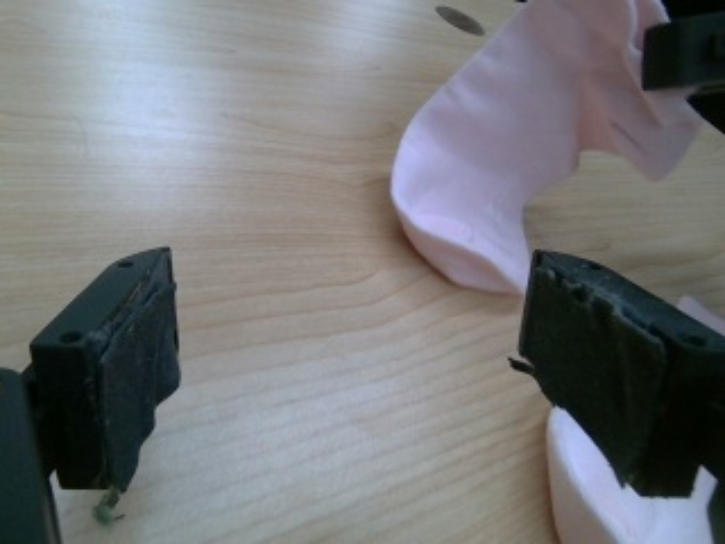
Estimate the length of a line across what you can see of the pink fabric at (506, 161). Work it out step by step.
Actual span ≈ 10.7 cm
Endpoints: (412, 239), (640, 52)
Span in pixels = √((640 − 412)² + (239 − 52)²) = 295 px
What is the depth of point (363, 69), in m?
0.300
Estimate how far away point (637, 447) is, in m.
0.070
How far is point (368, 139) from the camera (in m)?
0.249
